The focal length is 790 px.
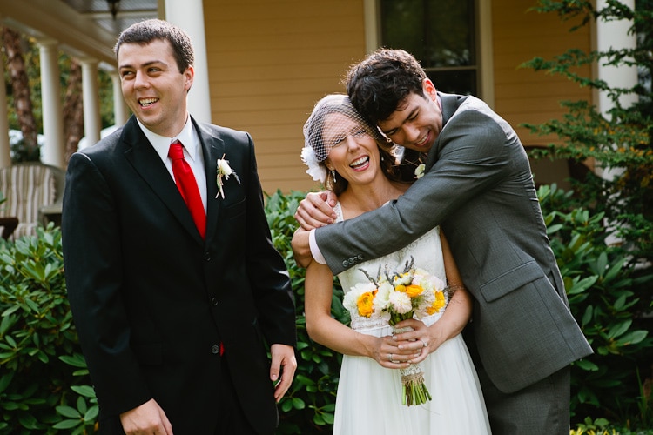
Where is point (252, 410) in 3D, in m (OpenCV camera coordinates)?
(-0.28, 0.72, 2.92)

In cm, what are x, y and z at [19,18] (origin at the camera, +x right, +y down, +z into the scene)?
(-476, -309, 1219)

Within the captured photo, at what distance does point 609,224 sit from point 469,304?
339 cm

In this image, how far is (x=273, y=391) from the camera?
10.1 feet

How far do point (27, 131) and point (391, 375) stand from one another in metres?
22.4

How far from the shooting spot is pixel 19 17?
12156 mm

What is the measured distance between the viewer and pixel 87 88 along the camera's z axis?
18516mm

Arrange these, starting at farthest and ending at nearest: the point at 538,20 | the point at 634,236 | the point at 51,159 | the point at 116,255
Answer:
the point at 51,159 → the point at 538,20 → the point at 634,236 → the point at 116,255

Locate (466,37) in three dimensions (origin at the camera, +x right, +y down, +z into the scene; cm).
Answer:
(168, -217, 947)

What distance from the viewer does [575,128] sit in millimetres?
5875

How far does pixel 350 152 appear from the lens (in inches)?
119

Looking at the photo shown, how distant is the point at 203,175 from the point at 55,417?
8.19ft

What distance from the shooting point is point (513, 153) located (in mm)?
2977

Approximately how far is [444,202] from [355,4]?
22.6 feet

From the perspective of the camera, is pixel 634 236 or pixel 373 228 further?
pixel 634 236

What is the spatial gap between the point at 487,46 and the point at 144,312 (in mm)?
7389

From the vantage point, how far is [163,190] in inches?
108

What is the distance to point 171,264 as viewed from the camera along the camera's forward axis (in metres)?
2.74

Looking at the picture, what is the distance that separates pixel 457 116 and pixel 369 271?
2.24 ft

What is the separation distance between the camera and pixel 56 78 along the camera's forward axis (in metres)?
16.0

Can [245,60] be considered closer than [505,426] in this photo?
No

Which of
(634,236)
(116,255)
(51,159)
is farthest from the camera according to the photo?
(51,159)
